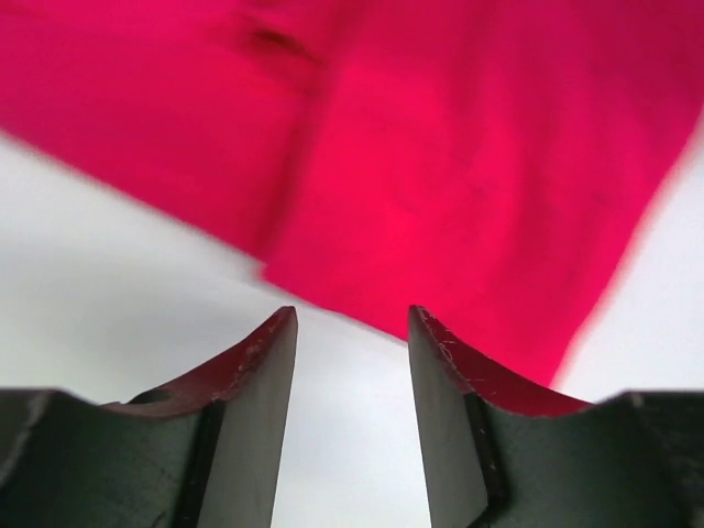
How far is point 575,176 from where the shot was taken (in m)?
0.232

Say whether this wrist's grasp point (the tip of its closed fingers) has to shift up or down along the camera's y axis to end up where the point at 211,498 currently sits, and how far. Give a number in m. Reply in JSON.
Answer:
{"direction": "down", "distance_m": 0.020}

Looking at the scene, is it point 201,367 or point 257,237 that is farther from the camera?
point 257,237

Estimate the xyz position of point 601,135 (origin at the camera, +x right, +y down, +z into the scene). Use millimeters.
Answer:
(133, -70, 230)

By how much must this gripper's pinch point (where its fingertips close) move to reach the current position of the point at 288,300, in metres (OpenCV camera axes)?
(-0.036, 0.003, 0.089)

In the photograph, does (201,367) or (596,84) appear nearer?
(201,367)

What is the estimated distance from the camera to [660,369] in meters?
0.251

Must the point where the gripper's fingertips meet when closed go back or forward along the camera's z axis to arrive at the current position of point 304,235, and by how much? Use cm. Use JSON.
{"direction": "forward", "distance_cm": 7.8}

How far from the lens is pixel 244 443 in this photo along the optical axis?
0.267 feet

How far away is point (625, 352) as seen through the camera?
250 mm

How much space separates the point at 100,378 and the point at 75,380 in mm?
14

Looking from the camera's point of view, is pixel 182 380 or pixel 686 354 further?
pixel 686 354

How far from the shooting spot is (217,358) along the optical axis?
97mm

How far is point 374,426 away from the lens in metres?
0.246

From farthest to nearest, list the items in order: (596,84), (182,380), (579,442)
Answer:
(596,84)
(182,380)
(579,442)

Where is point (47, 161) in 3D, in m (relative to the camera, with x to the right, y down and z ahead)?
(-0.169, -0.056, 0.231)

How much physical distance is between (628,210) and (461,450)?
21.4 centimetres

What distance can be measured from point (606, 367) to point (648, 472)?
0.254m

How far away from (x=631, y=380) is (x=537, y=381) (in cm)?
6.2

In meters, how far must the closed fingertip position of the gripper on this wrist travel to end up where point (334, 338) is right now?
0.095

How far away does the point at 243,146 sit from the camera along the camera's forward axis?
0.744 ft

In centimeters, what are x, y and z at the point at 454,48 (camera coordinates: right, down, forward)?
(5.2, -11.3, 22.2)

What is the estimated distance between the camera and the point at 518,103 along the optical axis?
22.6 centimetres

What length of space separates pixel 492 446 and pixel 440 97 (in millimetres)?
201

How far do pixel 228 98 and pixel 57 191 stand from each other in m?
0.108

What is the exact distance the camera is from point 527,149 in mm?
228

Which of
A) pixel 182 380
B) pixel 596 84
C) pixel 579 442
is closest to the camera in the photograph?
pixel 579 442
